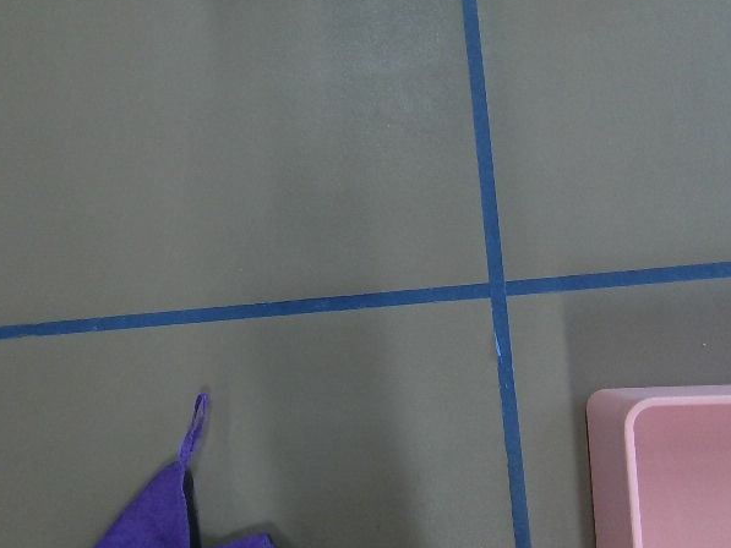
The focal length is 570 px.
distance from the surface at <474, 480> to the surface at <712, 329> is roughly 18.3 cm
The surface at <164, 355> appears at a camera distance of 40.7 cm.
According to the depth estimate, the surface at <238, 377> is 40.0 cm from the camera.
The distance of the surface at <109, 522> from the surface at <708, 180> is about 47.7 cm.
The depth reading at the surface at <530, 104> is 39.1 cm.
